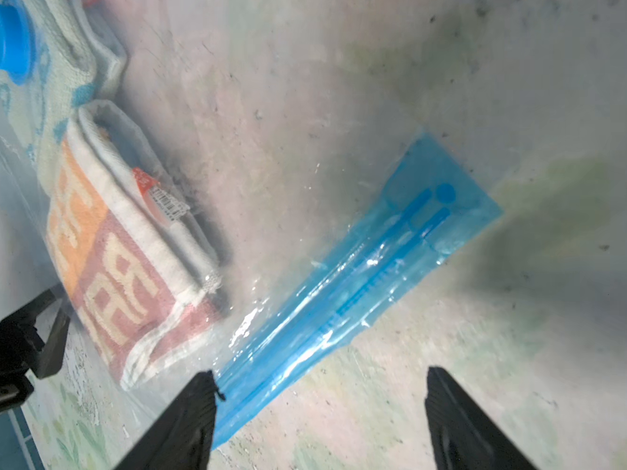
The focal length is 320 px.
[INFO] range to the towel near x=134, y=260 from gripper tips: 0.133 meters
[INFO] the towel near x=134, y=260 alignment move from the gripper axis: left 0.102 meters; down 0.020 meters
